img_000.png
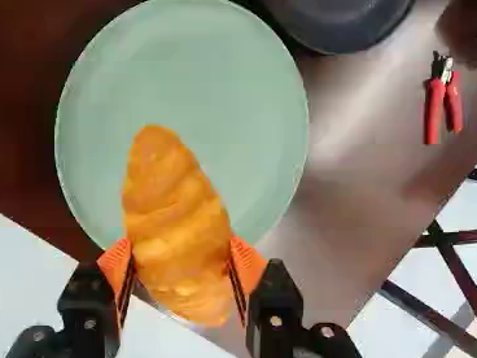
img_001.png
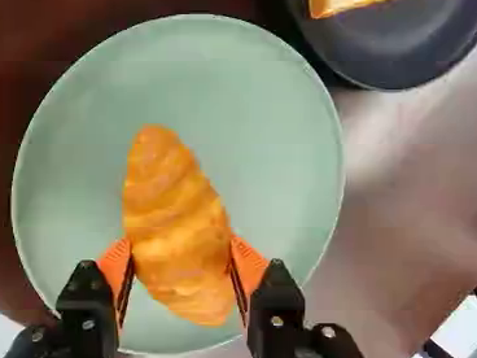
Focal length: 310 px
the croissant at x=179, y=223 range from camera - 16.1cm
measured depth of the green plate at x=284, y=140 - 25.7cm
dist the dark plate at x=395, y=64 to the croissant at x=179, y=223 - 24.0cm
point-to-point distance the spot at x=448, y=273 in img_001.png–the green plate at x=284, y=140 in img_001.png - 31.8cm
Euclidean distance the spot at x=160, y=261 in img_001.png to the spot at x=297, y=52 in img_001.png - 17.1cm
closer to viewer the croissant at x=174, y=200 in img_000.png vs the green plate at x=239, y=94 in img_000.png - the croissant
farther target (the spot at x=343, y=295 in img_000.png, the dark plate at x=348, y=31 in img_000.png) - the spot at x=343, y=295 in img_000.png
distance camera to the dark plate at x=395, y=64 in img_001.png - 29.3cm
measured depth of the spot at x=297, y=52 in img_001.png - 23.2cm
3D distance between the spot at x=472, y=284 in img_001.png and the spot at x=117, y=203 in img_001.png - 48.8cm
